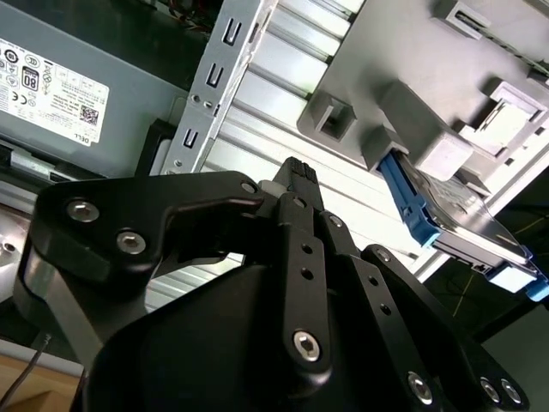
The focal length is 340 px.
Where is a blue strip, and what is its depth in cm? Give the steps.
Location: (410, 202)
Endpoints: (397, 206), (418, 195)
Size in the image = √((418 − 397)² + (206 − 195)²) = 24 px
Physical size ≈ 1.9 cm
Depth = focal length × physical size / size in the image = 340 × 1.9 / 24 = 26.9 cm
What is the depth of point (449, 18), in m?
0.272
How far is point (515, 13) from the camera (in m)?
0.286
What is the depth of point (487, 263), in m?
0.249
